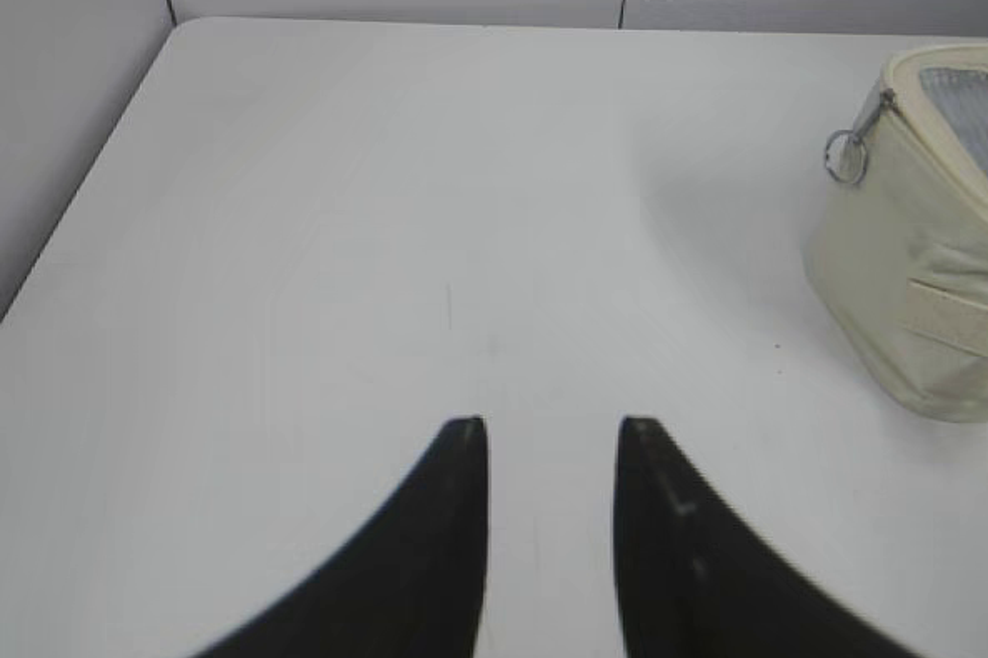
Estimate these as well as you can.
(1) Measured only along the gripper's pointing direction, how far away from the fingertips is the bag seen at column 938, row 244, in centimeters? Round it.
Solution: 26 cm
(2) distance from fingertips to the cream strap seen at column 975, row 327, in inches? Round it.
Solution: 13 in
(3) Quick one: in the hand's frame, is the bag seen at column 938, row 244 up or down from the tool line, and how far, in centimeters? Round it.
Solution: 6 cm down
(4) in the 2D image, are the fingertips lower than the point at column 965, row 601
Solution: no
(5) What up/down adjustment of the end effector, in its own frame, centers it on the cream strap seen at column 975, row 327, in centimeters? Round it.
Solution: 9 cm down
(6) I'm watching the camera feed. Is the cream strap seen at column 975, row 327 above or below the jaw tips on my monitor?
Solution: above
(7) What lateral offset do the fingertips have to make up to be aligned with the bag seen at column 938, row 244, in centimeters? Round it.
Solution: 18 cm right
